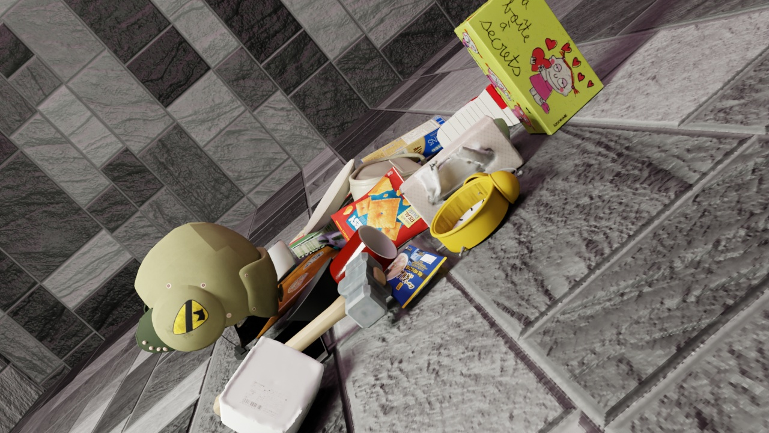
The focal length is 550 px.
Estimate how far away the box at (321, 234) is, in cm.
130.1
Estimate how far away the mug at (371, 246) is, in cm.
86.8
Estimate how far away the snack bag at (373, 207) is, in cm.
94.6
